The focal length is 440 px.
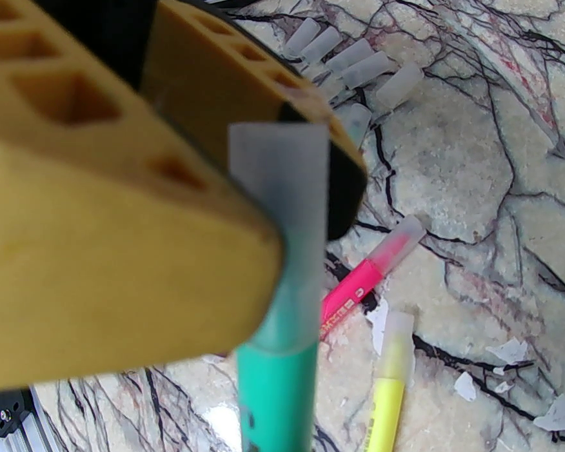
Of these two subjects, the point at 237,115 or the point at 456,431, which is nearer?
the point at 237,115

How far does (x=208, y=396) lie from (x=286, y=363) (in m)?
0.212

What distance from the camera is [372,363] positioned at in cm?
22.4

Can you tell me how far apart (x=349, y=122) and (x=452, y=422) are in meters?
0.199

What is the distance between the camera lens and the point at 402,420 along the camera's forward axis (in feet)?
0.672

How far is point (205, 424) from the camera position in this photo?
24.8 centimetres

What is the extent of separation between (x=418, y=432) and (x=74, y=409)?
0.855ft

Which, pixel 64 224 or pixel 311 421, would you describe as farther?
pixel 311 421

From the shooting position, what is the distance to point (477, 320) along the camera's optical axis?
20.8cm

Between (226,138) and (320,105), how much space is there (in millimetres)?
21

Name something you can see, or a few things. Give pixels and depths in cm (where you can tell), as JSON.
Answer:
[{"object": "pen", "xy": [277, 389], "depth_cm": 6.8}, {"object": "clear cap", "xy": [278, 183]}]

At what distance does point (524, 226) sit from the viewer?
0.706 ft

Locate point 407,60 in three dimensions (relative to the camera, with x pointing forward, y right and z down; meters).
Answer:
(0.291, 0.091, -0.121)

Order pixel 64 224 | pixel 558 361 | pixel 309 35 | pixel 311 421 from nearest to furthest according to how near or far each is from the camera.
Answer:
pixel 64 224 < pixel 311 421 < pixel 558 361 < pixel 309 35

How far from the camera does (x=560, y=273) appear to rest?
197mm

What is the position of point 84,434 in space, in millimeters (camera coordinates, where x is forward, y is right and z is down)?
(283, -155, 163)

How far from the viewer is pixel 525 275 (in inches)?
8.09

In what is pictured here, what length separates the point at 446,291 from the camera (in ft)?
0.728
